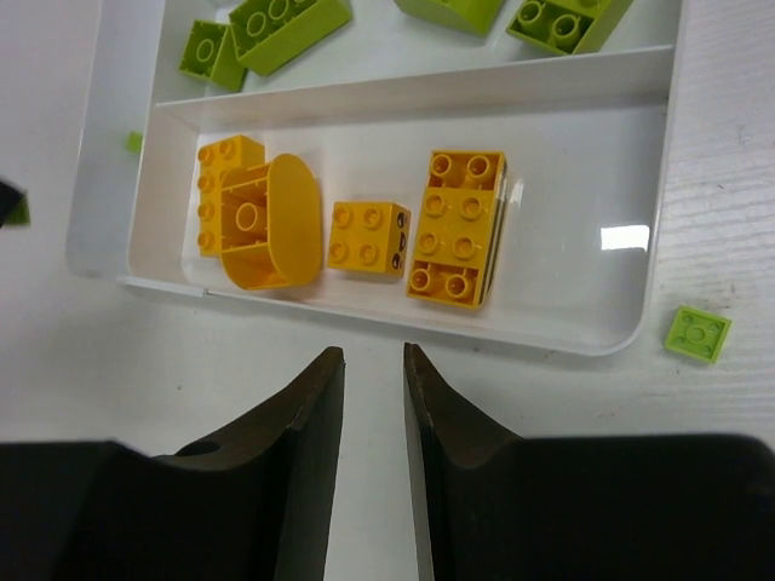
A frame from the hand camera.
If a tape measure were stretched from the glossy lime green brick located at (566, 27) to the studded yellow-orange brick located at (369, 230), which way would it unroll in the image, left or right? left
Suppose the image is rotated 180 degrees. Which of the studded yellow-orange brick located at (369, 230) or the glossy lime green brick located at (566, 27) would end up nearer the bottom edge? the glossy lime green brick
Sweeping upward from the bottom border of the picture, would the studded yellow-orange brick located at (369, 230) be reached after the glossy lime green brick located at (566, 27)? no
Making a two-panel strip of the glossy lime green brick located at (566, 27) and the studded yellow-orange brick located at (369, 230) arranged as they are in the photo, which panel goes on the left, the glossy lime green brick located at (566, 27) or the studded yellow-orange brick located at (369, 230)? the studded yellow-orange brick
